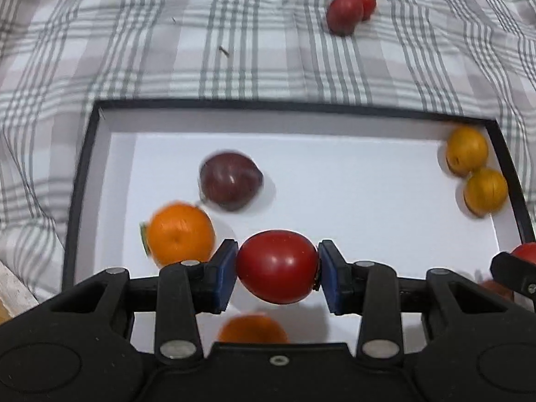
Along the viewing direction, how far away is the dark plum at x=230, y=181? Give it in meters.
Roughly 0.216m.
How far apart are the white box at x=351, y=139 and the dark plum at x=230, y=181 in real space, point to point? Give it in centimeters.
Roughly 11.3cm.
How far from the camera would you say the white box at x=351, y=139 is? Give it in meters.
Roughly 0.277m.
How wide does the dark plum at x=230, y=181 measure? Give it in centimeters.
Roughly 4.1cm.
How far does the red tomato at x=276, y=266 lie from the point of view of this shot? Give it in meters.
Roughly 0.127m.
